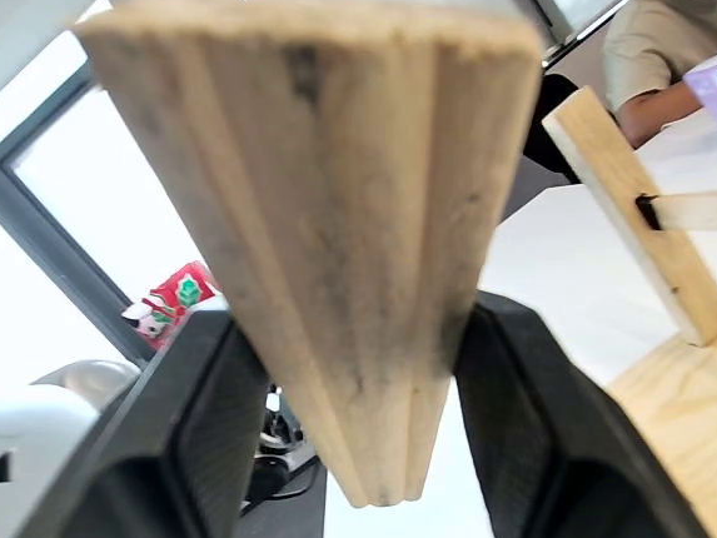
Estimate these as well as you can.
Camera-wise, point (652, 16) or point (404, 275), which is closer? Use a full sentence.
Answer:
Comparing point (652, 16) with point (404, 275), the nearer to the camera is point (404, 275).
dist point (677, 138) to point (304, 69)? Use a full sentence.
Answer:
The distance from point (677, 138) to point (304, 69) is 38 inches.
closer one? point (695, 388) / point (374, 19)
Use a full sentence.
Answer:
In the comparison between point (695, 388) and point (374, 19), the closer to the camera is point (374, 19).
